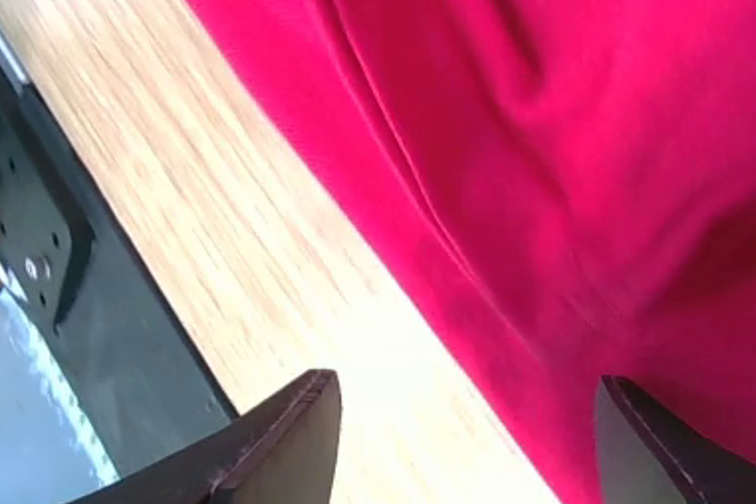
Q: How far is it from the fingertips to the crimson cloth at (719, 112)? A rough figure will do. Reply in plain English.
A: roughly 3 inches
